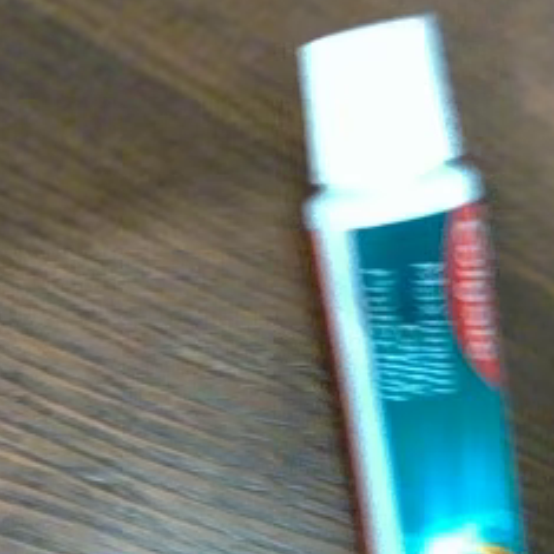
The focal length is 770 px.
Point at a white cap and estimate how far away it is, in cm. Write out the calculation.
Pixel: (380, 116)
Edges: (360, 28), (390, 181)
Span in pixels = sqrt((390 - 360)**2 + (181 - 28)**2) = 156 px
True span ~ 2.0 cm
Distance = focal length * true span / span in pixels = 770 * 2.0 / 156 = 9.9 cm
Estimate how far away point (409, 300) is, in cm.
9.6
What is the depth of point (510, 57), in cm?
11.7
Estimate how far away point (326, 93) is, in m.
0.096
